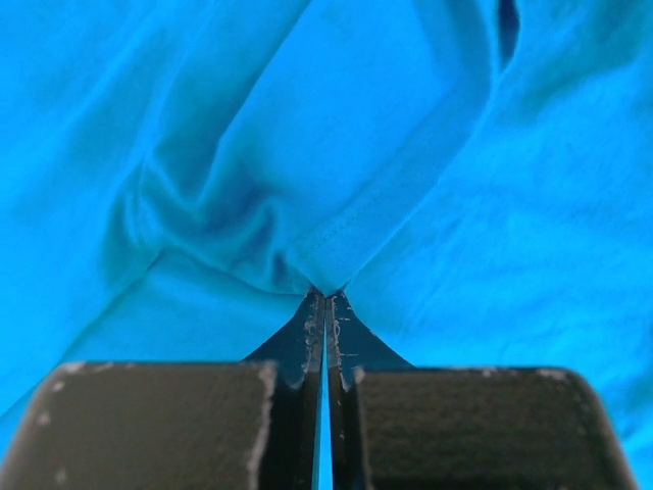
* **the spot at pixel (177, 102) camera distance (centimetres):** 13.1
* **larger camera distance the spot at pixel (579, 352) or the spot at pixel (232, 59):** spot at pixel (579, 352)
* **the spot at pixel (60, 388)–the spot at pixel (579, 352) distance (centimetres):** 18.4
